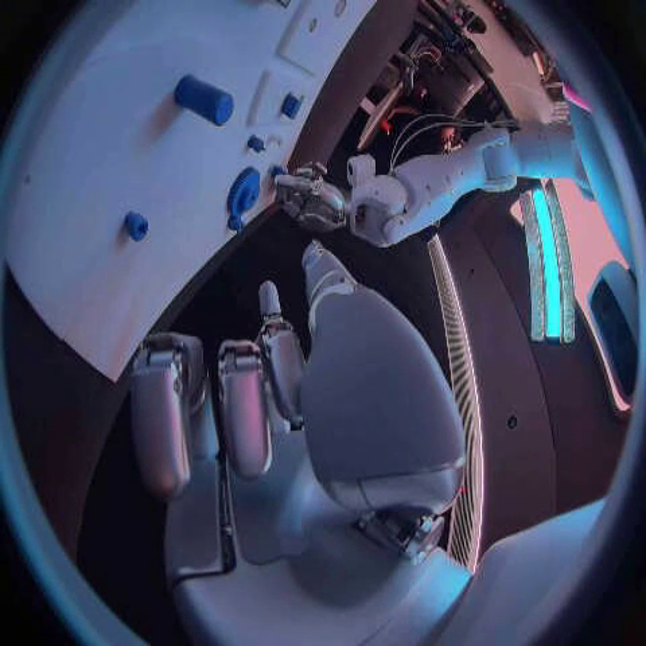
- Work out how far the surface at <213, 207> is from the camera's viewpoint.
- 184 millimetres.
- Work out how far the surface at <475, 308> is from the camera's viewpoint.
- 1377 millimetres.
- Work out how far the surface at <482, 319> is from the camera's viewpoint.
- 1279 millimetres.
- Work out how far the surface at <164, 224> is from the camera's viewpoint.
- 122 millimetres.
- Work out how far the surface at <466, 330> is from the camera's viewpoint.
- 1401 millimetres.
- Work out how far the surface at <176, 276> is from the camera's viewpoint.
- 183 millimetres.
